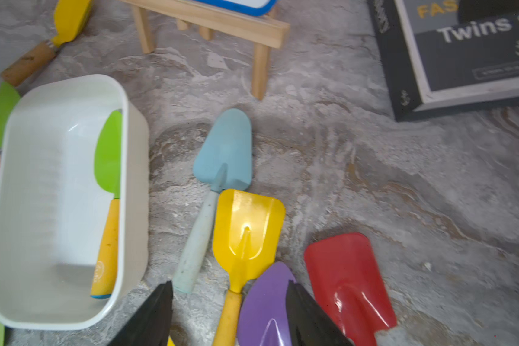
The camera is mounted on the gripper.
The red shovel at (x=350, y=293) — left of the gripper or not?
No.
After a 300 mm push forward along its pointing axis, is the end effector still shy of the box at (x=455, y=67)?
No.
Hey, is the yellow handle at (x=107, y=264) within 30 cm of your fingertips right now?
Yes.
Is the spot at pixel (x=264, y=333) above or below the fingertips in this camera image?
Below.
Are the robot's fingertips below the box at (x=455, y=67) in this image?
Yes.
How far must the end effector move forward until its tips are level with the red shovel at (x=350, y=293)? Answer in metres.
0.072 m.
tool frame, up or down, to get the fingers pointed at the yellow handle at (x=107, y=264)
Down.
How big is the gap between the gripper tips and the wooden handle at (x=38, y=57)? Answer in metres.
0.441 m.
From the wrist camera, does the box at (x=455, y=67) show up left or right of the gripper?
Right.
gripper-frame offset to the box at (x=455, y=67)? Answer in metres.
0.205 m to the right, 0.090 m up, 0.149 m forward.
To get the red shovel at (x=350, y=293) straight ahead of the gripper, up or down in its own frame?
Down.
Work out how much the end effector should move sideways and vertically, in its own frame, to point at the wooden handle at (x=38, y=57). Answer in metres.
0.306 m to the left, 0.106 m up.
